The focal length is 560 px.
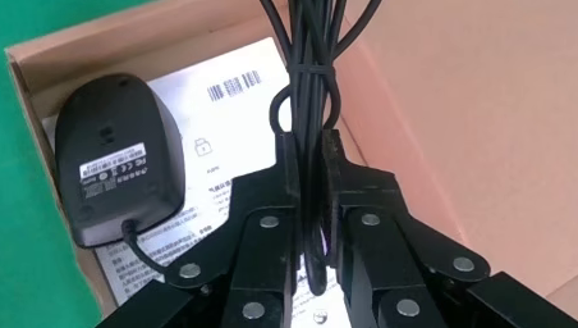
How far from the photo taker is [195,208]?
12.80 inches

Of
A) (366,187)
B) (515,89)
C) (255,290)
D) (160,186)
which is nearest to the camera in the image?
(255,290)

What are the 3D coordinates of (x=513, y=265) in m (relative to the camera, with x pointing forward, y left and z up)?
(0.318, -0.126, -0.057)

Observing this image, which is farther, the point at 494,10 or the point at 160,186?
the point at 494,10

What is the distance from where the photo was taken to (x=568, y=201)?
337mm

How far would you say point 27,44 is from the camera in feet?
0.877

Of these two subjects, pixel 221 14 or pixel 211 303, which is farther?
pixel 221 14

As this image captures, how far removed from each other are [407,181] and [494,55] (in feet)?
0.313

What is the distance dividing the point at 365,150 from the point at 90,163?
0.557 feet

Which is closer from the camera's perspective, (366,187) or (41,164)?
(366,187)

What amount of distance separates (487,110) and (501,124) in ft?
0.039

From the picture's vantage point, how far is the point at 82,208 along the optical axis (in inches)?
10.44

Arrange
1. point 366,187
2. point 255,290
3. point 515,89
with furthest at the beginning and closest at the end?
point 515,89 > point 366,187 > point 255,290

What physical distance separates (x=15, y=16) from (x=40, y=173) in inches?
3.78

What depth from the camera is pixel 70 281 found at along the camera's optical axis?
0.971ft

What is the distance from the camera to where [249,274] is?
10.0 cm

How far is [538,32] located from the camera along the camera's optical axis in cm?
35.9

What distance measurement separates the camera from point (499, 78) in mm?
341

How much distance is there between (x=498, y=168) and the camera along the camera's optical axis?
0.328 m

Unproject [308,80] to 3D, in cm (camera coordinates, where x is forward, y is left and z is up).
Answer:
(14.4, -0.5, 2.2)

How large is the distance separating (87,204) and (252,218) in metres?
0.170

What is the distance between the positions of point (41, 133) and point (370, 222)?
0.764 feet

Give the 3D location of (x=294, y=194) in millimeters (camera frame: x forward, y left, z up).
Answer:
(130, -1, -7)
